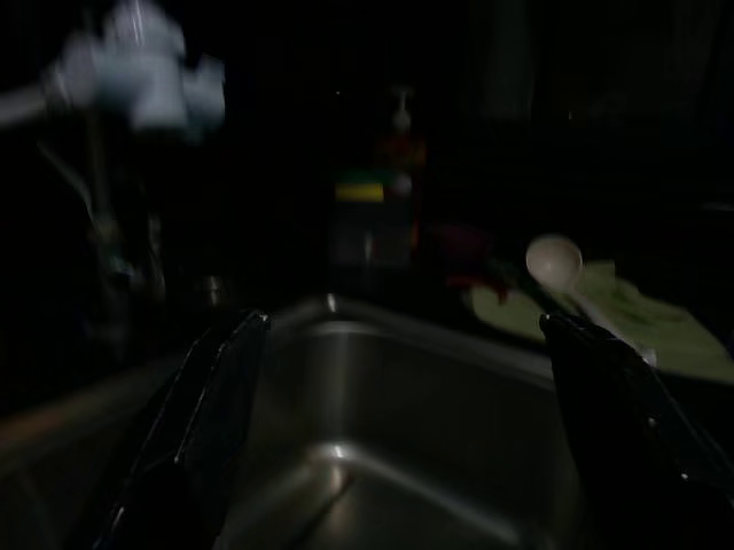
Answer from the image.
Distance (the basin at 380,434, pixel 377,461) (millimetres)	32
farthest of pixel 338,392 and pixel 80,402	pixel 338,392
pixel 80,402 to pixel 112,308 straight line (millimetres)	89
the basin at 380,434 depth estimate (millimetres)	577
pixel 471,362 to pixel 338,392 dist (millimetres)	170
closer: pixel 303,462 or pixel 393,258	pixel 303,462
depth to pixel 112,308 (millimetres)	421
